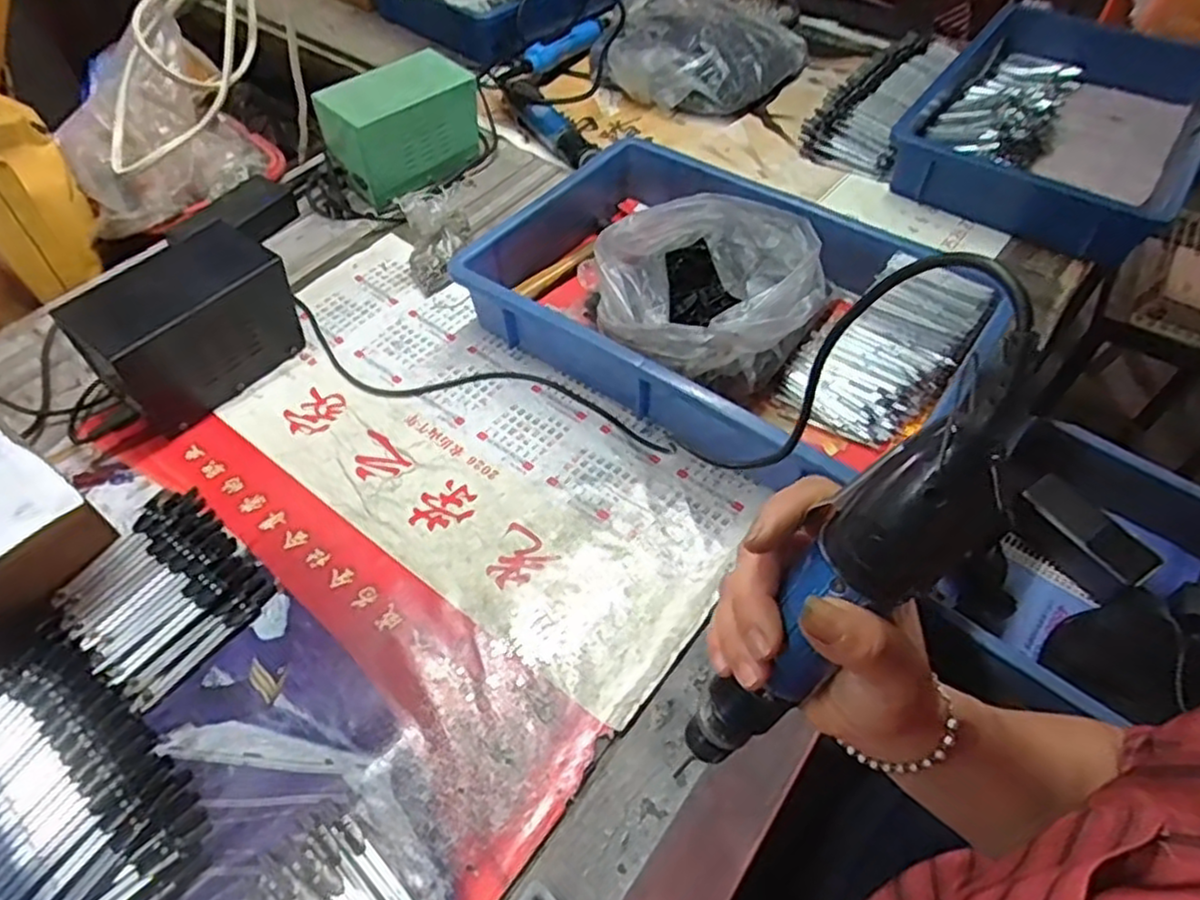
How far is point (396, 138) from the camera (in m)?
0.792
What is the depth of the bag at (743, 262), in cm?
64.1
